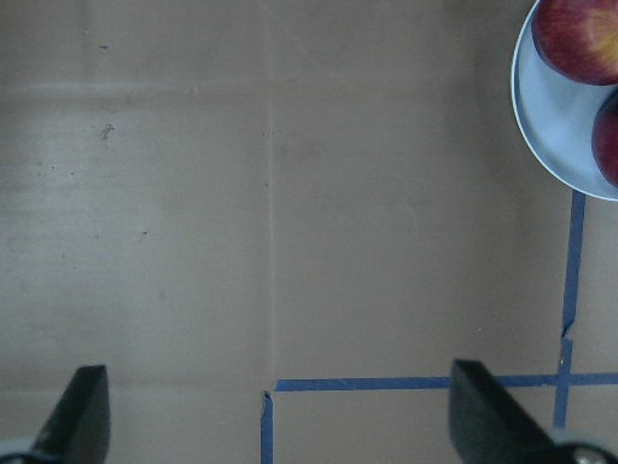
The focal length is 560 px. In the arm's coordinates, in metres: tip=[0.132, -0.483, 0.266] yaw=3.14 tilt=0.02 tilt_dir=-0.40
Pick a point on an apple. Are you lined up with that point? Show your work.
Apple: at (576, 16)
Where the gripper would land: (258, 213)
Error right in the picture ~ 0.194 m
Error up in the picture ~ 0.128 m
Picture right, in the arm's axes = (cos(yaw), sin(yaw)) = (cos(3.14), sin(3.14)) = (-1.000, 0.002)
Picture up, in the arm's axes = (-sin(yaw), cos(yaw)) = (-0.002, -1.000)
Move = error right * picture right + error up * picture up = 0.194 * (-1.000, 0.002) + 0.128 * (-0.002, -1.000) = (-0.194, -0.128) m
Goal = tip + move = (0.132, -0.483) + (-0.194, -0.128) = (-0.062, -0.611) m
Length of the move = sqrt((-0.194)**2 + (-0.128)**2) = 0.232 m
Lined up (within 0.02 m)? 0.232 >= 0.02, so no
